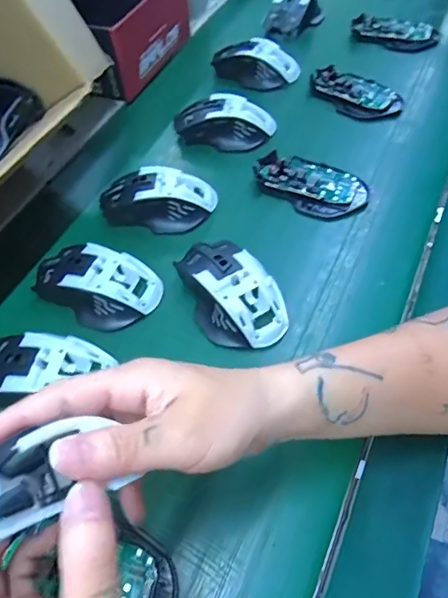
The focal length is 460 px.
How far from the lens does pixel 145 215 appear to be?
451 mm

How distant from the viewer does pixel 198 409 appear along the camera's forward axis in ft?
0.701

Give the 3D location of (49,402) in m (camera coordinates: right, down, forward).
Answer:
(-0.083, 0.049, 0.216)

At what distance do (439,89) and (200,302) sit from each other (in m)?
0.420

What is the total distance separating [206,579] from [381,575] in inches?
4.26

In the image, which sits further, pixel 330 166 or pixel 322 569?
pixel 330 166

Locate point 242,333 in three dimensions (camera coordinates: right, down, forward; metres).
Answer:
(0.015, 0.028, 0.369)

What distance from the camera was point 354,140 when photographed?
530mm

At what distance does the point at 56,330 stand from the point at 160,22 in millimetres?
477

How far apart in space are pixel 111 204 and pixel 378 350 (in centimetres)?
30.5

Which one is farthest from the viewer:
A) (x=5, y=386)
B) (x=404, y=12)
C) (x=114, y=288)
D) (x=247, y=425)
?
(x=404, y=12)

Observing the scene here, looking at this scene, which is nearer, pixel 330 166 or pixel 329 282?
pixel 329 282

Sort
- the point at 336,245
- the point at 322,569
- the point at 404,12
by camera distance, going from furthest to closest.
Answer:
the point at 404,12, the point at 336,245, the point at 322,569

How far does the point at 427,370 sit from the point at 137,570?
216mm

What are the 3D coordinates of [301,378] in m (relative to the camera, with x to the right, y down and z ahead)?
(0.042, 0.043, 0.251)

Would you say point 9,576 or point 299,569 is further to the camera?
point 299,569

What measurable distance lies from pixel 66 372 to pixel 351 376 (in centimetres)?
21.0

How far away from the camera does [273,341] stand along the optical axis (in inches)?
14.88

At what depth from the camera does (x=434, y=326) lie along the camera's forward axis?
0.964 ft

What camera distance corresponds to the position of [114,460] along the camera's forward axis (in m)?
0.192

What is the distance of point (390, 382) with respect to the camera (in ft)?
0.883

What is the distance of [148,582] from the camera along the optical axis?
0.909ft

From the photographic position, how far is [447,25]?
0.676 m
